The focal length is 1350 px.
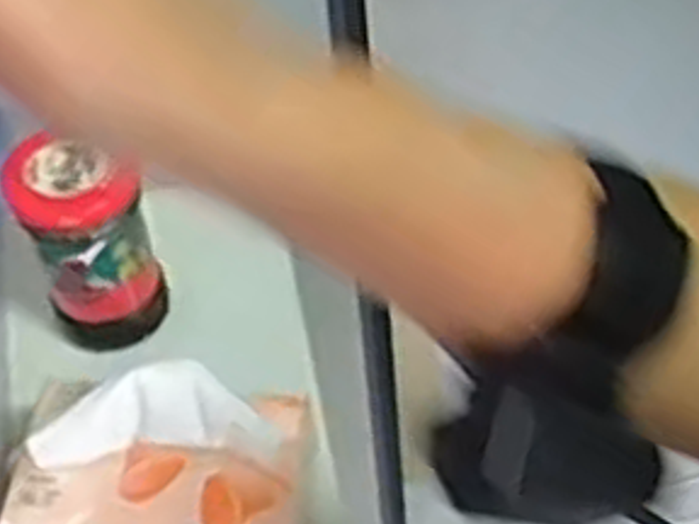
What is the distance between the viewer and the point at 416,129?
30.1 cm

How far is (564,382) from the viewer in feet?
1.094

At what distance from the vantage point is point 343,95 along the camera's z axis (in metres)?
0.287

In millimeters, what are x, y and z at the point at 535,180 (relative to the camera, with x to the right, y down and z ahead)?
(44, -19, 322)

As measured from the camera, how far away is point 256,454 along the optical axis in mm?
653

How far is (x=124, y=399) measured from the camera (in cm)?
65.3

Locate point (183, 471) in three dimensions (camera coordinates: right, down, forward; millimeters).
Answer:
(-73, 95, 647)

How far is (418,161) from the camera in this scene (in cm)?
30.0

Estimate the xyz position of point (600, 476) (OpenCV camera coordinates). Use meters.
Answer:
(0.065, 0.056, 0.345)

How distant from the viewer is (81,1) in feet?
0.791

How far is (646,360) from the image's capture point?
13.77 inches

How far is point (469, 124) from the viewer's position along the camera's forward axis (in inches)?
12.54
